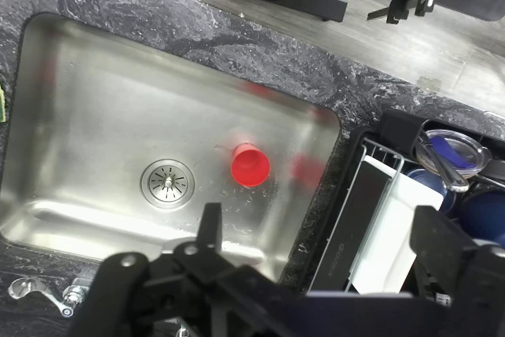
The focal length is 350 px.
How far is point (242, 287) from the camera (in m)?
0.089
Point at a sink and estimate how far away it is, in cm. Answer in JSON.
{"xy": [116, 110], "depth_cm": 68.5}
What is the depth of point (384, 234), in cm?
49.5
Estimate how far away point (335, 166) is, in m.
0.630
